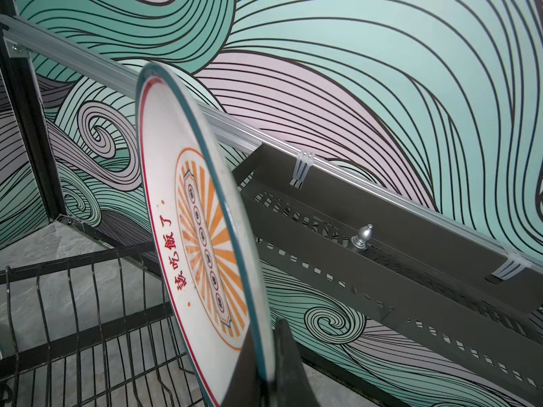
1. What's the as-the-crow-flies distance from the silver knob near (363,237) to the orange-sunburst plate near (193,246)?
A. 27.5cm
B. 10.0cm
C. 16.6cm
C.
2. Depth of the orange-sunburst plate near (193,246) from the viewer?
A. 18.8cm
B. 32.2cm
A.
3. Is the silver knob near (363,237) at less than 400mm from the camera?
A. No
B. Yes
B.
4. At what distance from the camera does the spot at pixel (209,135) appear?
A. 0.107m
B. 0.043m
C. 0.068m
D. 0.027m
C.
